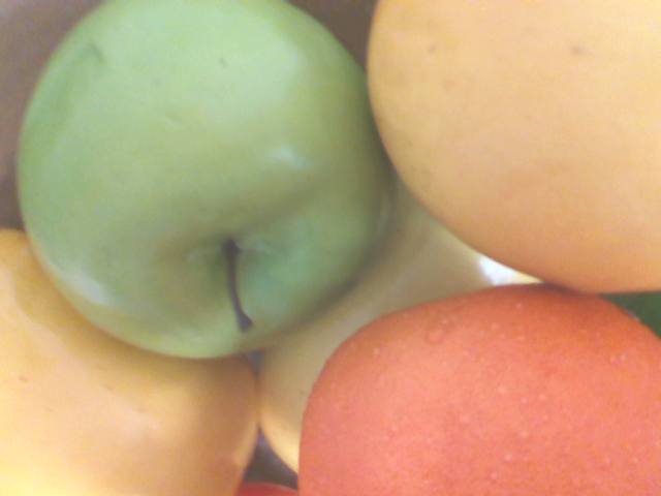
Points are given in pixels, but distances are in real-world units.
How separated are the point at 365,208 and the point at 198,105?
3.3 centimetres

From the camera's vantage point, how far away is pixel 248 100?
3.73 inches

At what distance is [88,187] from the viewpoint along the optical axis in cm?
9.8

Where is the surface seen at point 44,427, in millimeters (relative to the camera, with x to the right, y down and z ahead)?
(-52, 34, 115)

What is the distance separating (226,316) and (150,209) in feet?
0.087

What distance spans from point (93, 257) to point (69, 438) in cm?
3.6

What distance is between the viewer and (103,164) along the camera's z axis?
0.096 metres

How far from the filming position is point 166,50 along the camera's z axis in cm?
9.4

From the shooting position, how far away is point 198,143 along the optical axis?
0.310ft

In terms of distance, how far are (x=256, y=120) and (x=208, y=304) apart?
3.6 cm

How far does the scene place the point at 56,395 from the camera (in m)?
0.115

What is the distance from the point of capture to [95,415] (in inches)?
4.57

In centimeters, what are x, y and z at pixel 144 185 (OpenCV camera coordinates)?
(-2.9, -0.9, 9.6)

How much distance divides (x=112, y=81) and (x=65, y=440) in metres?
0.065

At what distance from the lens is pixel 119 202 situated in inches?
3.84

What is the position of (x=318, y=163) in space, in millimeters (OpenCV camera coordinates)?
(-2, -13, 100)

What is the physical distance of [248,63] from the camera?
0.095 meters
